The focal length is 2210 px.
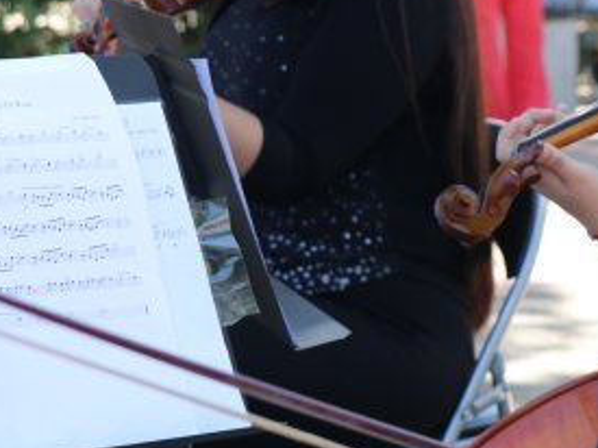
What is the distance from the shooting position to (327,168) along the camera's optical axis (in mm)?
2951

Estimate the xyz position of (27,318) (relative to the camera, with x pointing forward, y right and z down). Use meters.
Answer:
(2.00, -0.25, 0.09)

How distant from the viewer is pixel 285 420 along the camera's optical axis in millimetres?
2854

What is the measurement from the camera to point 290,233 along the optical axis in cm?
303

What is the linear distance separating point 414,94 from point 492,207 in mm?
663

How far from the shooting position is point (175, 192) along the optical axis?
2.12m

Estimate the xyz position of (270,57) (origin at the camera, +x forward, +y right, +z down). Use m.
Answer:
(3.12, -0.04, -0.23)

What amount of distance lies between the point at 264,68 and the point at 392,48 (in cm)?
22

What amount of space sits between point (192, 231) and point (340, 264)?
90 cm

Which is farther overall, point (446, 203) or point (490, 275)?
point (490, 275)

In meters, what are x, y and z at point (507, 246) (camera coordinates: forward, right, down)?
(3.05, 0.29, 0.03)

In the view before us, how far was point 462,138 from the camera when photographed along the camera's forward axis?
10.0 feet

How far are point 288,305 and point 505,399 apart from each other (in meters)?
0.67

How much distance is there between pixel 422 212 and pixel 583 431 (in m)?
1.36

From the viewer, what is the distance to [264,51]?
313cm

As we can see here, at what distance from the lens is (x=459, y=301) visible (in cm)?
305

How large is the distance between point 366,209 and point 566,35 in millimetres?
5906

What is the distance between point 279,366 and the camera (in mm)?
2842

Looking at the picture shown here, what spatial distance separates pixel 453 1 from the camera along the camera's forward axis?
3.06 meters

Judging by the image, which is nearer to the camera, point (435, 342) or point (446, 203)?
point (446, 203)

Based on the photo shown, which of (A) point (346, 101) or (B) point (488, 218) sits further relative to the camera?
(A) point (346, 101)
